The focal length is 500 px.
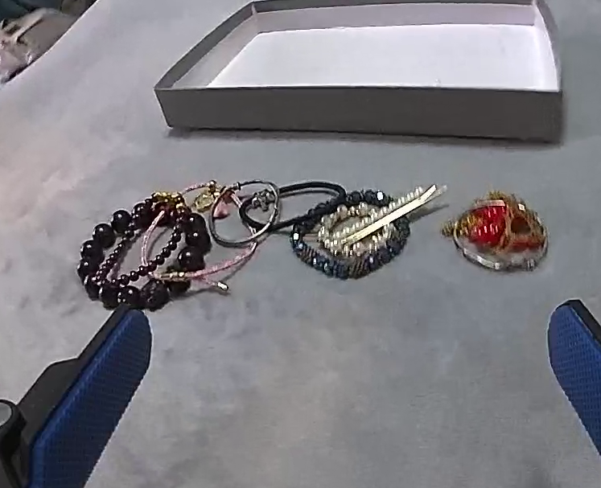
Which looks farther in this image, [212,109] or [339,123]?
[212,109]

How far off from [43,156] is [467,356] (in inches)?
15.31

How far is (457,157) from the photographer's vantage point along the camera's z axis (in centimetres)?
28.5

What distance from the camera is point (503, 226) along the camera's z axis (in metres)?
0.227

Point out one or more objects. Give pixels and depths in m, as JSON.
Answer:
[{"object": "red-and-gold brooch", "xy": [500, 238], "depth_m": 0.227}]

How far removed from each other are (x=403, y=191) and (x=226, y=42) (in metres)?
0.265

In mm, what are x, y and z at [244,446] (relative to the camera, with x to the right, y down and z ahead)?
(-23, 81, 186)

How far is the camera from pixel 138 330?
113mm

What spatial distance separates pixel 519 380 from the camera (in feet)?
0.590

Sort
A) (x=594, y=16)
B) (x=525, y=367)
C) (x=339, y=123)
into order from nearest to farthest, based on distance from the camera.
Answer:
1. (x=525, y=367)
2. (x=339, y=123)
3. (x=594, y=16)

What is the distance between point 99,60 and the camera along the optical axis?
1.784ft

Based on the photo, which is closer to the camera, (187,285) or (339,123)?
(187,285)

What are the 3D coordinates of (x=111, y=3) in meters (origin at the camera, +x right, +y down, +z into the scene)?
(-0.321, -0.381, 0.701)

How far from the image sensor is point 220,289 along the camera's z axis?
0.825 ft

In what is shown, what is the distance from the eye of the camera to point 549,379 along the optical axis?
0.578 ft

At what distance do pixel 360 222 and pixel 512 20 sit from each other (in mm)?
277

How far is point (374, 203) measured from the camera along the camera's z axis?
273 mm

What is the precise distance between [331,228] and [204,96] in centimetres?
14.8
